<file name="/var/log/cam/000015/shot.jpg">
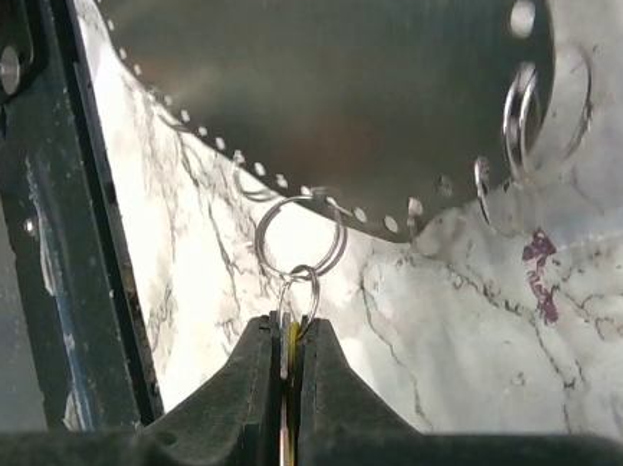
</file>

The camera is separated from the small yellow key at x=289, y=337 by 121 millimetres.
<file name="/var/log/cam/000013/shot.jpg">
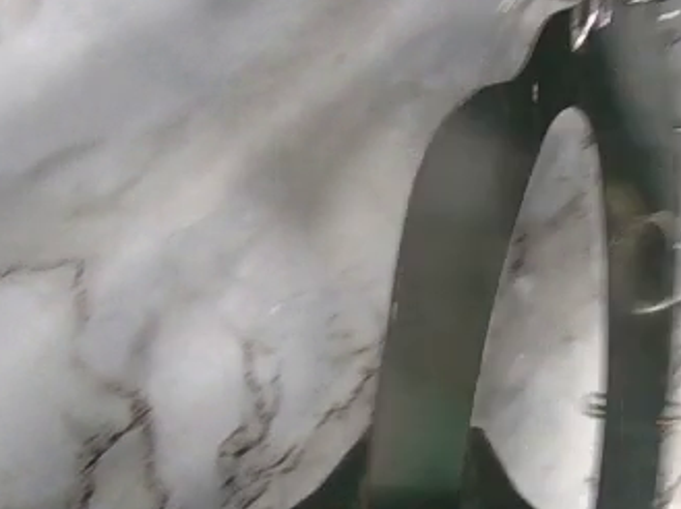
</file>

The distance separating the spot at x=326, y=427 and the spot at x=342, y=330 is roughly 22 millimetres.
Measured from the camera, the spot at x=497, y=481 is 107 millimetres away.
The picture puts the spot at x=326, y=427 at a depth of 179 millimetres.
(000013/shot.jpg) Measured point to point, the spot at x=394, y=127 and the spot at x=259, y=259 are 44 millimetres apart.
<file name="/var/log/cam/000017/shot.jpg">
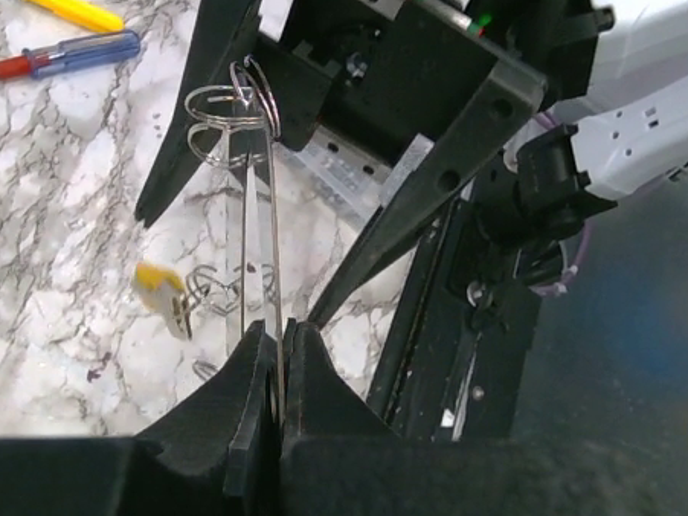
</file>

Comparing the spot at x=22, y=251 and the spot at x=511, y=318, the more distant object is the spot at x=511, y=318.
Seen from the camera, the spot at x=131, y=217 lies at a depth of 470 millimetres.
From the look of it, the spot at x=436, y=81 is 232 millimetres from the camera.
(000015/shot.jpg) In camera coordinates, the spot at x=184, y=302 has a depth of 265 millimetres.
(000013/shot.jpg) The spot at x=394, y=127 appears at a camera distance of 186 millimetres.
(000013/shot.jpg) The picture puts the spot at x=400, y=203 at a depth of 187 millimetres.
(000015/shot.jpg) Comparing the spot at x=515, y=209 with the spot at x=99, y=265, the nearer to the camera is the spot at x=515, y=209.
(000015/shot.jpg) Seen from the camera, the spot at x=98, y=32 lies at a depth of 302 millimetres.
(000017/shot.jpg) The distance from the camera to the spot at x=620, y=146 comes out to 485 millimetres.
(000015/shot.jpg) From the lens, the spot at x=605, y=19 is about 135 millimetres away.
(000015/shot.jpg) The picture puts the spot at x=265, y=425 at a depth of 77 millimetres.
